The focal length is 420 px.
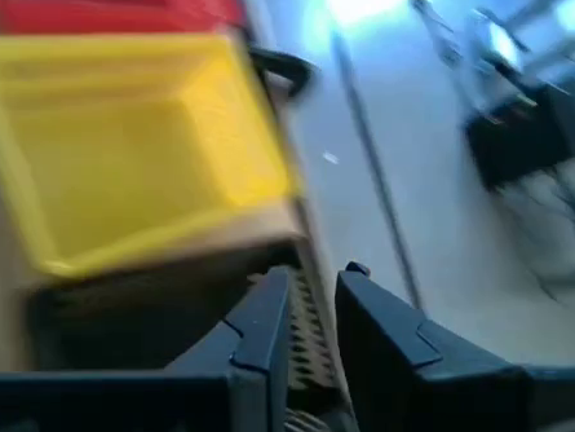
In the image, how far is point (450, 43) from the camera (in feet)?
9.794

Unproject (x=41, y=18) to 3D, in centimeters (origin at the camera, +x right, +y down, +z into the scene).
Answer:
(-16.4, -13.1, 27.1)

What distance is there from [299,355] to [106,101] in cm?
22.3

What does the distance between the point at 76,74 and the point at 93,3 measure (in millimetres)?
77

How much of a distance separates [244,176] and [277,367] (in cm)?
28.1

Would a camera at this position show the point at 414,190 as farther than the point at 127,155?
Yes

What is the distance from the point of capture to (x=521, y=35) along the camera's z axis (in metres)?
3.081

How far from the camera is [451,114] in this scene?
2.672m

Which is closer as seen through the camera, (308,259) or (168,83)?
(308,259)

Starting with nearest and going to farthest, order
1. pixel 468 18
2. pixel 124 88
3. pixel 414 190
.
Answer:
pixel 124 88, pixel 414 190, pixel 468 18

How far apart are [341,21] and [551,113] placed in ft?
4.036

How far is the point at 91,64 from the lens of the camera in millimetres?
262

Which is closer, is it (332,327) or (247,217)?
(332,327)

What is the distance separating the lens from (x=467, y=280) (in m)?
2.209

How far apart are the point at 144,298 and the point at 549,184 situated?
119.70 inches

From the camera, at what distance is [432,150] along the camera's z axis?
94.35 inches

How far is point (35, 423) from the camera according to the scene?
3.5 cm

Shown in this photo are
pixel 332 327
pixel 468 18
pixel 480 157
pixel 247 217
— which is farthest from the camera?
pixel 468 18

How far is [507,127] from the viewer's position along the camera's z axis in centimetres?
246.3

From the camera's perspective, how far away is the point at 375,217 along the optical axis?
6.272 feet

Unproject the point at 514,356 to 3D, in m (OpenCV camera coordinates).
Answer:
(1.203, 0.743, 2.253)

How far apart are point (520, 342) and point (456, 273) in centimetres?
59.1

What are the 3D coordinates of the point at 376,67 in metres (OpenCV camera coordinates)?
(0.488, -0.812, 2.310)
